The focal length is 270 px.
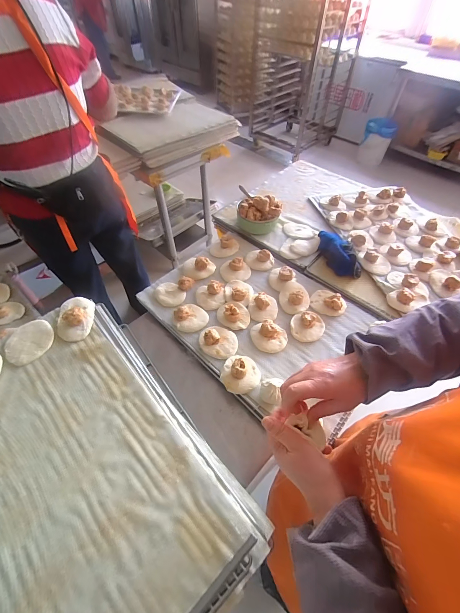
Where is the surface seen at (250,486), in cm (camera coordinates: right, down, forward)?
(4.1, 34.9, 53.1)

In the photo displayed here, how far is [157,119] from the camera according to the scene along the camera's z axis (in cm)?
150.4

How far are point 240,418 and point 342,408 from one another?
12.23 inches

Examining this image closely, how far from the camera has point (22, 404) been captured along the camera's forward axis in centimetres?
50.9

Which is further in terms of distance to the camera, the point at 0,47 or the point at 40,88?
the point at 40,88

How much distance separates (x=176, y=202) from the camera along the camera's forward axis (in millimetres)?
2102

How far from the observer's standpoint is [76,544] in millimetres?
391

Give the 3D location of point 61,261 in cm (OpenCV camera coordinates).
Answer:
(-65.7, -17.8, 107.7)

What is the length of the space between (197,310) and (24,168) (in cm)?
64.6

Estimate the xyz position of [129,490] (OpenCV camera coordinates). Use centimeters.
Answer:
(-15.5, 28.5, 42.9)

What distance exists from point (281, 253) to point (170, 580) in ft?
2.508

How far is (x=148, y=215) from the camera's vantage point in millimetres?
1954

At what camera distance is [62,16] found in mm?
698

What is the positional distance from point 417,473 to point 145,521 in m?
0.379

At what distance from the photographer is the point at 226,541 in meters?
0.391

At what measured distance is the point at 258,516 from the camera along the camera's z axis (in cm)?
44.5

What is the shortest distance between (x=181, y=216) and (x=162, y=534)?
6.619 ft

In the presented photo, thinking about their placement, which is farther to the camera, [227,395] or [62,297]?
[62,297]

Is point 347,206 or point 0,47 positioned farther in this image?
point 347,206

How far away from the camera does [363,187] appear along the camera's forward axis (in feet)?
3.639

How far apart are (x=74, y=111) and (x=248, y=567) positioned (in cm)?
109.8

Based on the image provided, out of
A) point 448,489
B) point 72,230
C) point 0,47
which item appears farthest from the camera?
point 72,230

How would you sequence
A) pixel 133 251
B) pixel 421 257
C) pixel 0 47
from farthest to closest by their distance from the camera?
pixel 133 251, pixel 421 257, pixel 0 47
